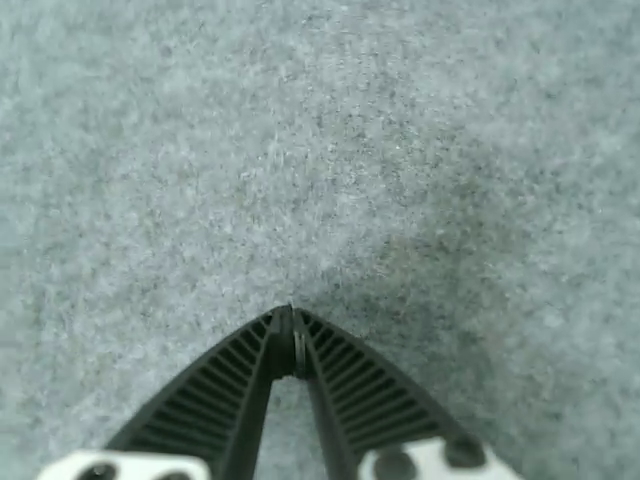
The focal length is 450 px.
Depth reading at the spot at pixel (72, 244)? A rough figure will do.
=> The spot at pixel (72, 244) sits about 18 cm away.
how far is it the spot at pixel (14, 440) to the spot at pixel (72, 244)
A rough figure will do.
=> I get 7 cm.
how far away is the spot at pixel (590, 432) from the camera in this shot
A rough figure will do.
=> It's roughly 15 cm from the lens.
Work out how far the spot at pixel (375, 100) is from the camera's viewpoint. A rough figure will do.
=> About 20 cm from the camera.
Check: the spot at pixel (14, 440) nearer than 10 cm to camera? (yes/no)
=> No
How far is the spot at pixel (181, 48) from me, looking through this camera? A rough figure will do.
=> 22 cm, roughly.
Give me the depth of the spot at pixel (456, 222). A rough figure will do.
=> The camera is 18 cm from the spot at pixel (456, 222).
